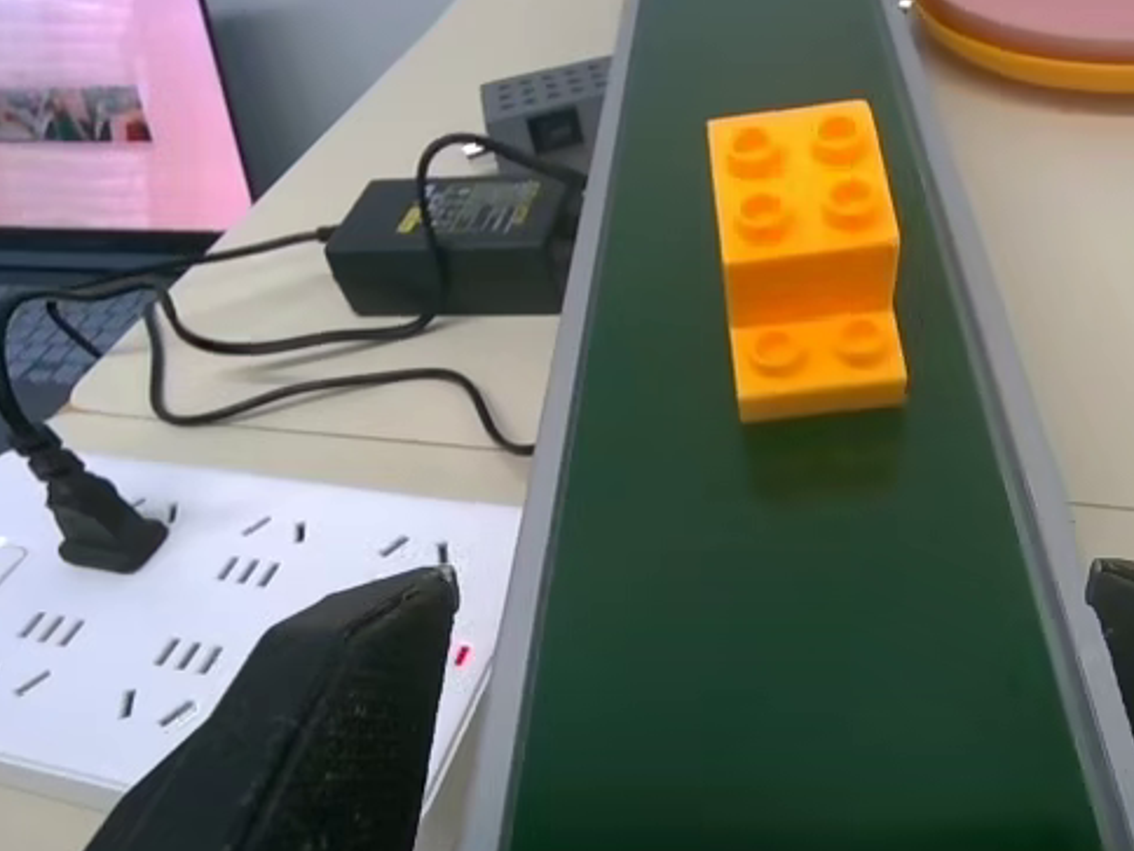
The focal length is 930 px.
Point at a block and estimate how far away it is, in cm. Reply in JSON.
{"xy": [837, 364], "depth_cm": 17.8}
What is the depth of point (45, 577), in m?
0.251
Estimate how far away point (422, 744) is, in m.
0.087
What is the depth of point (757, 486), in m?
0.171
